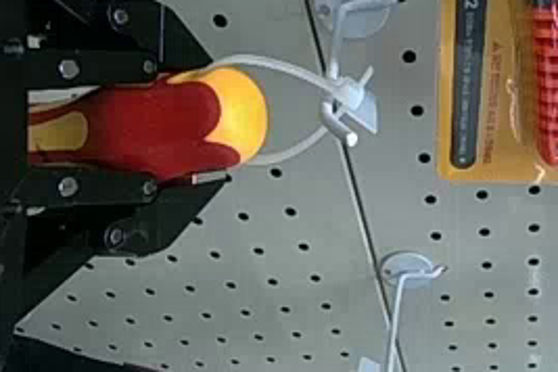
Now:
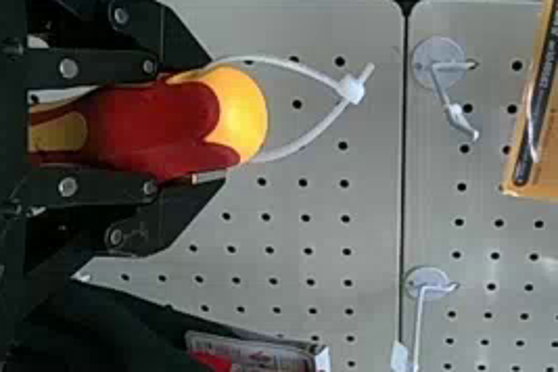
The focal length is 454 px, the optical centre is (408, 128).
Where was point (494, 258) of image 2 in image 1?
[484, 234]
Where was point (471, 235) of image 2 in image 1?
[449, 212]
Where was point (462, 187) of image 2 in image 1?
[425, 158]
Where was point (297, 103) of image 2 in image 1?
hidden
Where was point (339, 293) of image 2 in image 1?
[309, 289]
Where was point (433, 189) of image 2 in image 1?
[390, 165]
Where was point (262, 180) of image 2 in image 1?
hidden
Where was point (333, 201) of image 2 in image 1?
[269, 194]
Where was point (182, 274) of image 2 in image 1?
[129, 289]
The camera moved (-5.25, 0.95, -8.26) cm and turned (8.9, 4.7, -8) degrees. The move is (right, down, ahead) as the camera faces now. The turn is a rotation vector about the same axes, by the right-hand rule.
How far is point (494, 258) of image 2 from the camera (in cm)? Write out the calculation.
In image 1: (484, 234)
Lens distortion: small
With the camera's turn undone = (484, 234) rotated by (-8.9, -4.7, 8) degrees = (428, 318)
Disparity in x = 428 - 494 = -66 px
Pixels from centre = 428 - 408 = 20 px
Depth = (focal length * move right - pixels from centre * move ahead) / disparity = (454 * (-5.25) - 20 * (-8.26)) / (-66) = (-2383.5 - (-165.2)) / (-66) = -2218.3 / (-66) = 33.6 cm
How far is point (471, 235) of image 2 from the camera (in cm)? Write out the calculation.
In image 1: (449, 212)
Lens distortion: small
With the camera's turn undone = (449, 212) rotated by (-8.9, -4.7, 8) degrees = (395, 290)
Disparity in x = 395 - 471 = -76 px
Pixels from centre = 395 - 408 = -13 px
Depth = (focal length * move right - pixels from centre * move ahead) / disparity = (454 * (-5.25) - (-13) * (-8.26)) / (-76) = (-2383.5 - 107.38) / (-76) = -2490.88 / (-76) = 32.8 cm
